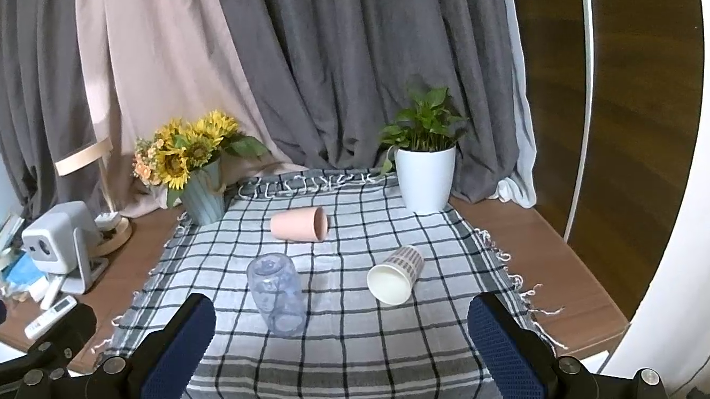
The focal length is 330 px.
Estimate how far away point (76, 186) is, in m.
0.869
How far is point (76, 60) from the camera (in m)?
0.693
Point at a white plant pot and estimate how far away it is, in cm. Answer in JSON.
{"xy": [423, 173], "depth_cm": 68.3}
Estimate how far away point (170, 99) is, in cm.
78.0
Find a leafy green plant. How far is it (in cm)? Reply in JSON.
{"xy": [423, 127], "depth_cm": 64.5}
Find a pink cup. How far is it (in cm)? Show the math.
Pixel: (296, 224)
Endpoints: (270, 224), (328, 224)
Span in the image = 328 - 270 = 58 px
True span ≈ 12.3 cm
Depth = focal length * true span / span in the image = 330 * 12.3 / 58 = 70.0 cm
